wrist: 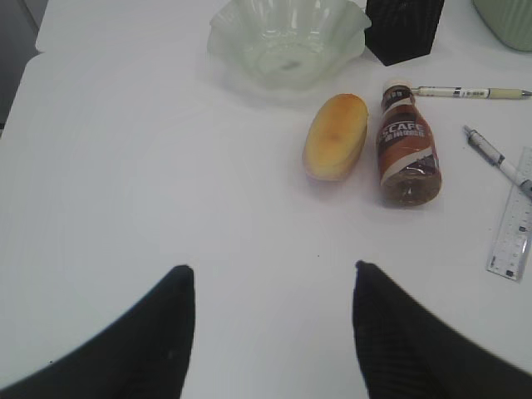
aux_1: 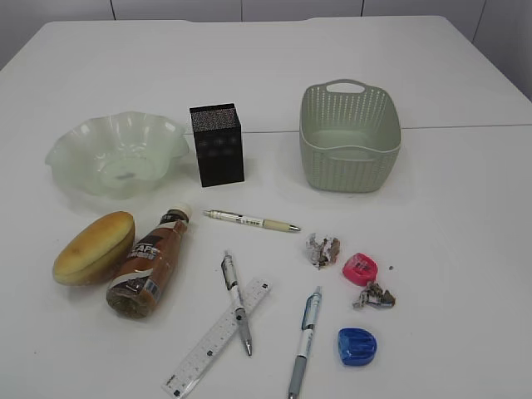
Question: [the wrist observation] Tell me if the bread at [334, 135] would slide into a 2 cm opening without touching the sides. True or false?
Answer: false

